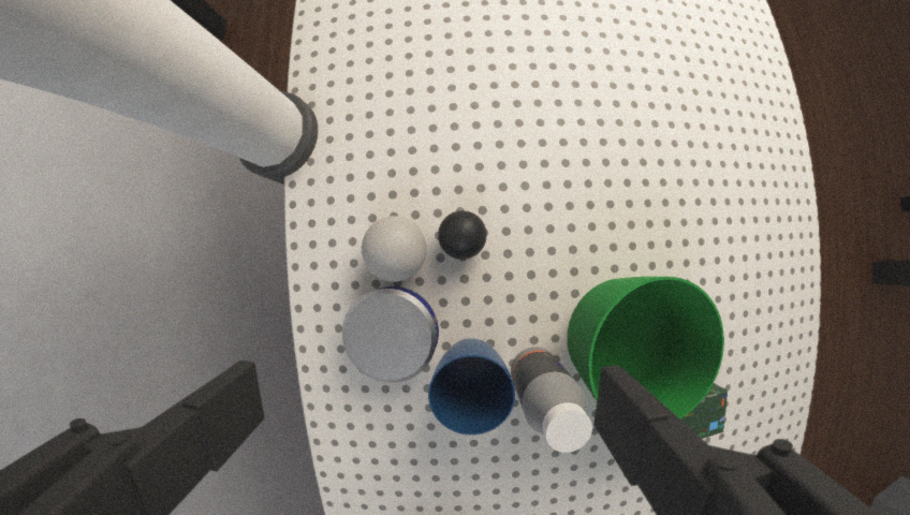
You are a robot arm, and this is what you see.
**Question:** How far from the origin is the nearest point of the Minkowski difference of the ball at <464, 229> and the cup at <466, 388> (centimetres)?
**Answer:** 7.1

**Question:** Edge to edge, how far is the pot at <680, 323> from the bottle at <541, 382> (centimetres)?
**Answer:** 0.7

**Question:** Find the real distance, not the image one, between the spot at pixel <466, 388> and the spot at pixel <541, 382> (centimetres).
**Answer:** 11.1

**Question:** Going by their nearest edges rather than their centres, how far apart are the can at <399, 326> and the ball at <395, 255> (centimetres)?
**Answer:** 0.6

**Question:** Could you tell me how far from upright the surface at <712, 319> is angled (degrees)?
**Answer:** 3

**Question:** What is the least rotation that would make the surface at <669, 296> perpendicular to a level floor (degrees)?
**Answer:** 5

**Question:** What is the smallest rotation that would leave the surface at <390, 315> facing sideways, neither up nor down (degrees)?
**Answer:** 90

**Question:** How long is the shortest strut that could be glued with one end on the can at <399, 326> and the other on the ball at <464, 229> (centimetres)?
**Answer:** 4.6

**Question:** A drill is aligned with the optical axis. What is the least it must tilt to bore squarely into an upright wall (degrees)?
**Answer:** 88

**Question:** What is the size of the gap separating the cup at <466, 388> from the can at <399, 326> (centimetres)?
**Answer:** 0.7

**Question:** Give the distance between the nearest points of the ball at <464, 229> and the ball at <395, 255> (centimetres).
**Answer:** 1.1

